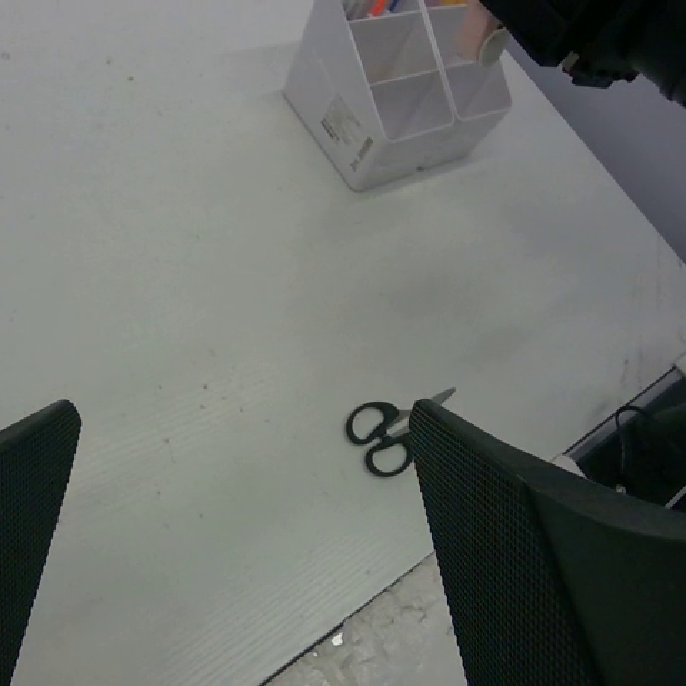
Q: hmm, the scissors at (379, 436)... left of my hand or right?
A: right
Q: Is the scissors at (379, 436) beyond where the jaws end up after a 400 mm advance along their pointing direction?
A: no
